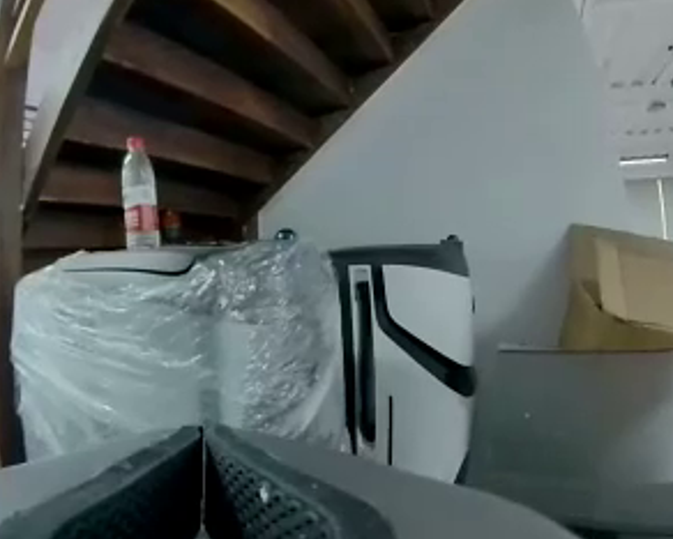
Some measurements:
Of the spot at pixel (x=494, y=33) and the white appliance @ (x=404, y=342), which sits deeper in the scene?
spot at pixel (x=494, y=33)
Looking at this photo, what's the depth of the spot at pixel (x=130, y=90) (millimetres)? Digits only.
864
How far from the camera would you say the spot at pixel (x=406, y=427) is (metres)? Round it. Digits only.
1.13
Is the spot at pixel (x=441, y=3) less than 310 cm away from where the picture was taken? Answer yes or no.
Yes
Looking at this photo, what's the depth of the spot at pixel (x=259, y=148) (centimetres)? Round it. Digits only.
162
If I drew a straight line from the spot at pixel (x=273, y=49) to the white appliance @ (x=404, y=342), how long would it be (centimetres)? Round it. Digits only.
103
